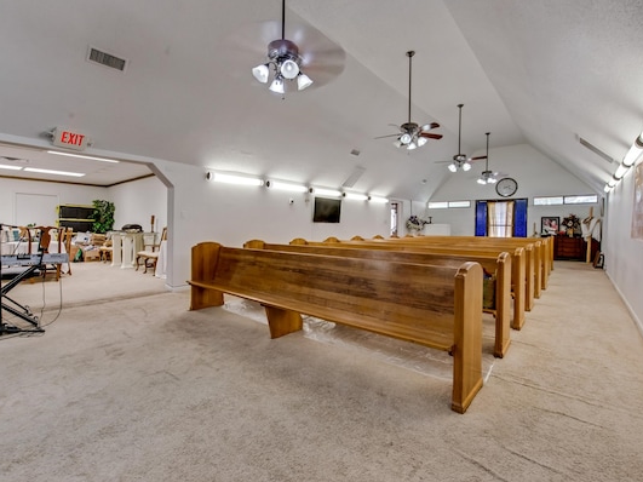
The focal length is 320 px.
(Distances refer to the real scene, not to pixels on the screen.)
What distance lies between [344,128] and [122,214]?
784 cm

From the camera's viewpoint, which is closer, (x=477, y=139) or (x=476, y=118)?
(x=476, y=118)

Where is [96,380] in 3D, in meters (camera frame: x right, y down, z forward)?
(-1.55, 0.97, 2.24)

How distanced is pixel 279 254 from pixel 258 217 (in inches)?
134

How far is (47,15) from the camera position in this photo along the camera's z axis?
2786 mm

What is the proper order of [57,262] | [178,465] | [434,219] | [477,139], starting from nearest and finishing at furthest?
[178,465] → [57,262] → [477,139] → [434,219]

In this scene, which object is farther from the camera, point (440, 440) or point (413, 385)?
point (413, 385)

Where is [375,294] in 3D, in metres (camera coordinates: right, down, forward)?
(0.43, 0.42, 2.47)

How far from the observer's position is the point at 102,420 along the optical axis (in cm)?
178

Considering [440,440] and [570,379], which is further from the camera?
[570,379]

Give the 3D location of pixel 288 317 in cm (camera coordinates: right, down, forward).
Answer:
(-31, 74, 308)

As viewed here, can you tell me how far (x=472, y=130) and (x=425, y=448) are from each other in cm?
858

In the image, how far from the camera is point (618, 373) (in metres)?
2.27

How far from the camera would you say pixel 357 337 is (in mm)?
3025

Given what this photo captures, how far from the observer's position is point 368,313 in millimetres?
2465

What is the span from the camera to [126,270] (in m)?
7.37

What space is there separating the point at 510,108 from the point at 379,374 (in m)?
6.36

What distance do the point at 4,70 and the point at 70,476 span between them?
3.76 metres

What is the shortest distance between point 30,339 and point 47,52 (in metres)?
2.74

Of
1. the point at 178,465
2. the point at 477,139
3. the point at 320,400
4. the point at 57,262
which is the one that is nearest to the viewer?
the point at 178,465

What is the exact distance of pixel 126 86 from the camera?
3725mm

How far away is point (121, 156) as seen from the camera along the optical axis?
4638mm

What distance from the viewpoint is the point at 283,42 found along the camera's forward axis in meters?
2.07
